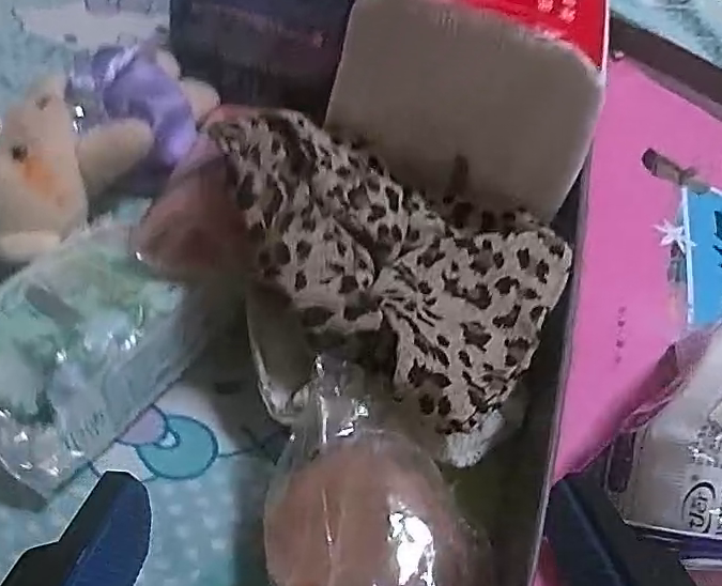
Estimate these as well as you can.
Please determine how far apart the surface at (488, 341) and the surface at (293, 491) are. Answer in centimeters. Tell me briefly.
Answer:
Measured in 3D, the distance from the surface at (488, 341) to the surface at (293, 491) is 6.3 centimeters.
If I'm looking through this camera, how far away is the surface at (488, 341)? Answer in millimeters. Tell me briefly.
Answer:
The distance from the camera to the surface at (488, 341) is 164 millimeters.
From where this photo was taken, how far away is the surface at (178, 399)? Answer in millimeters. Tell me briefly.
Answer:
The z-distance from the camera to the surface at (178, 399) is 174 millimeters.
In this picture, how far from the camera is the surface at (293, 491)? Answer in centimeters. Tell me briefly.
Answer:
The distance between the lens and the surface at (293, 491) is 13.3 centimeters.
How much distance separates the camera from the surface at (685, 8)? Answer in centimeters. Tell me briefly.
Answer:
The depth of the surface at (685, 8) is 39.7 centimeters.
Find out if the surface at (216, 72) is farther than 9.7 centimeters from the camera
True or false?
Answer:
true
